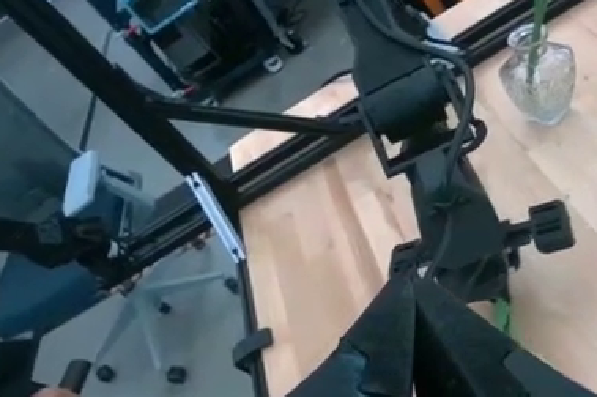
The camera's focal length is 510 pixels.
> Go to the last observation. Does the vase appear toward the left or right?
right
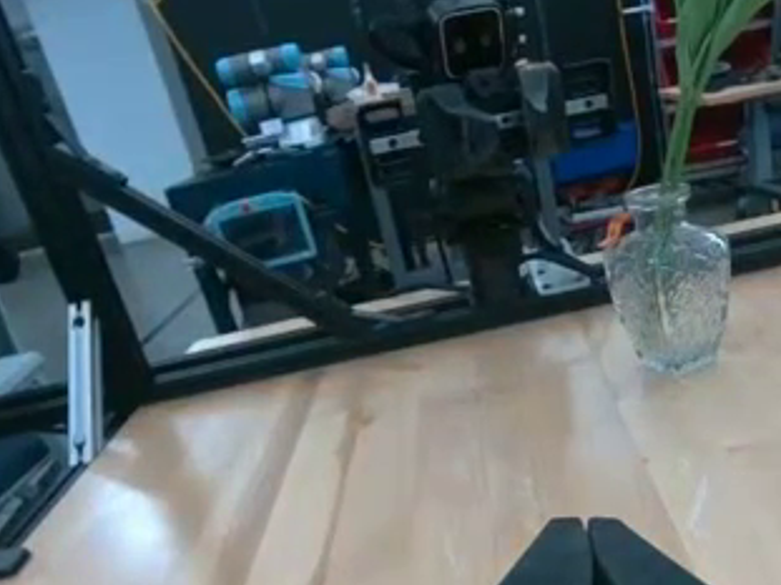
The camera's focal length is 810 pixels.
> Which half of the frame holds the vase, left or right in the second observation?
right
